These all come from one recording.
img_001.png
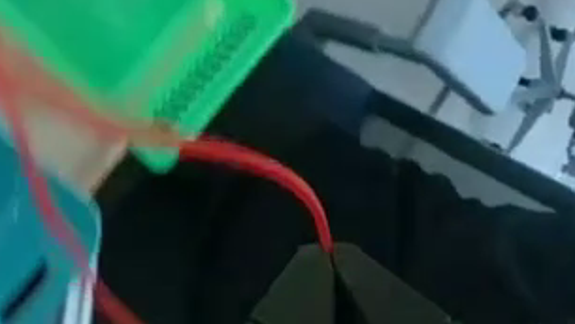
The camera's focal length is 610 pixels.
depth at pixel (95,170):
34.1 centimetres
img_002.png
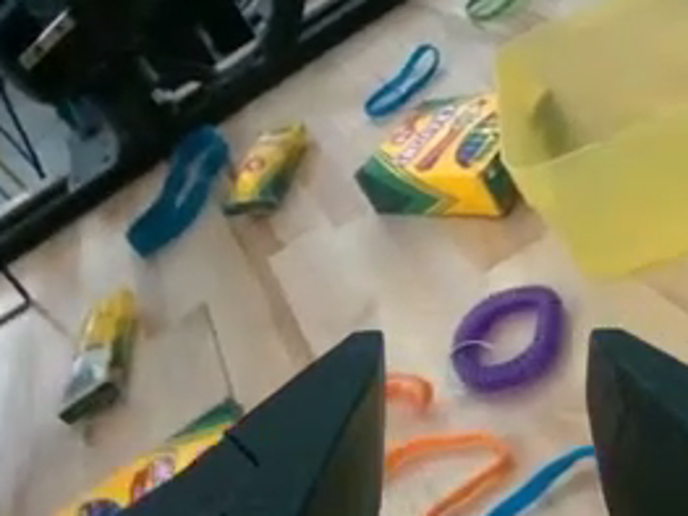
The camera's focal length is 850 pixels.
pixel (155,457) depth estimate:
40.2 centimetres
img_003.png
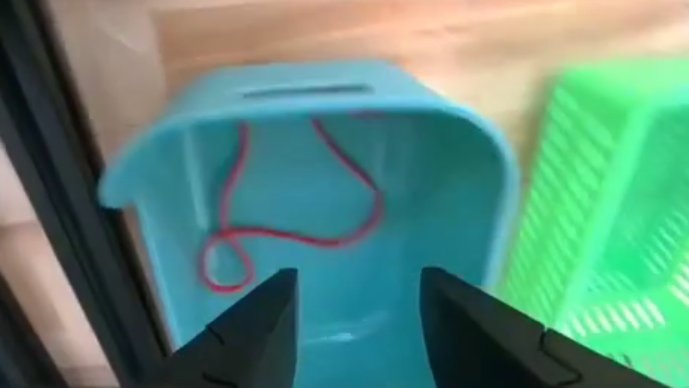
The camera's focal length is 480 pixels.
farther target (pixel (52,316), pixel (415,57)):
pixel (52,316)
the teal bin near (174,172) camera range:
15.9 centimetres
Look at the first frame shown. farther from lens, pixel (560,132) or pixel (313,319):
pixel (560,132)
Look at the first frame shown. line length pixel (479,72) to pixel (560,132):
212.0 centimetres
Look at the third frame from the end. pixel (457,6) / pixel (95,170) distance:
46.6 centimetres
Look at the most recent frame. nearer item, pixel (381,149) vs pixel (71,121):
pixel (71,121)
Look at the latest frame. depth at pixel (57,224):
15.7 centimetres
